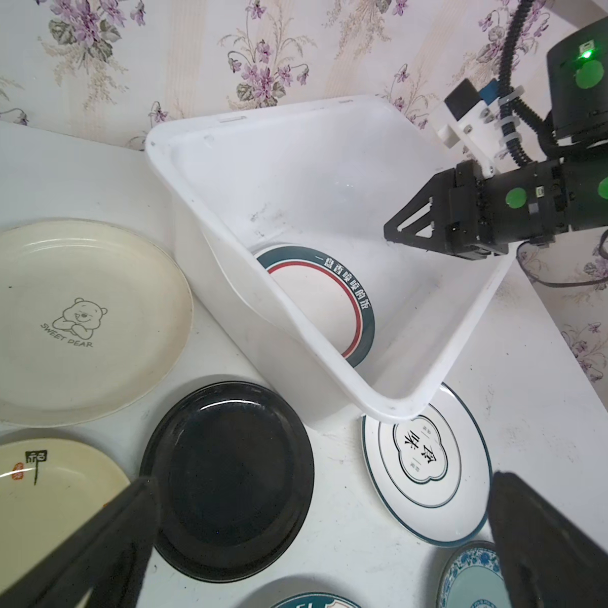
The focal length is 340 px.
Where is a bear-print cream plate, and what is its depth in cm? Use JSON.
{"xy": [54, 321], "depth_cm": 31.9}
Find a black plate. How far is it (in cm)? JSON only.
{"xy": [230, 452], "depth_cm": 31.7}
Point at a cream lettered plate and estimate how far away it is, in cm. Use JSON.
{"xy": [4, 505], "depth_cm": 24.2}
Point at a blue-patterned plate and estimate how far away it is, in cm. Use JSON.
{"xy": [473, 585], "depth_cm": 35.0}
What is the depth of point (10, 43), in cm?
38.6
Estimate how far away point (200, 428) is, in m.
0.314
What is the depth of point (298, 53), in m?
0.477
